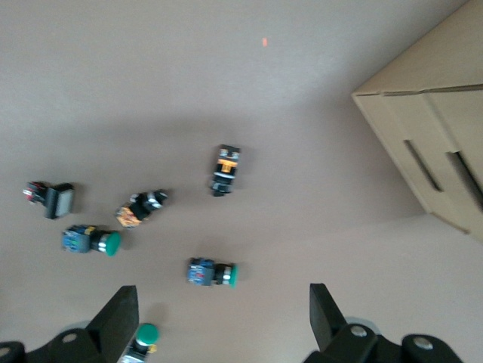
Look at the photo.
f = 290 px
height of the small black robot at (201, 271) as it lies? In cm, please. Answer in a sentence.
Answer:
I'd say 2.6 cm.
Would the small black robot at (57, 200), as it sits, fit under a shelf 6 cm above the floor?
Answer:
Yes.
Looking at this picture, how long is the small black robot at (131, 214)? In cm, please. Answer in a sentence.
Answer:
I'd say 7.8 cm.
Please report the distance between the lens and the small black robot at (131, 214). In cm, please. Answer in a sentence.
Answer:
The depth is 43.7 cm.
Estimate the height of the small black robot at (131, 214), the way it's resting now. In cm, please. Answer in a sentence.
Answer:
It stands 2.8 cm high.
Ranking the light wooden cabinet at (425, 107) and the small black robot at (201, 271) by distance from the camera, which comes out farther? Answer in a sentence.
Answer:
The small black robot sits farther back.
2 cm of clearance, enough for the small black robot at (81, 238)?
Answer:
No.
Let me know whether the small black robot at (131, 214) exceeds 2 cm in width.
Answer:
Yes.
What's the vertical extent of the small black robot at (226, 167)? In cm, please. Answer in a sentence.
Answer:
It stands 3.5 cm high.
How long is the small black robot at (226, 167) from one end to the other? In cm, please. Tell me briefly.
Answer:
7.7 cm or so.
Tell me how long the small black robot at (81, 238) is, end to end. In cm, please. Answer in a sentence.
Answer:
It's about 8.4 cm long.
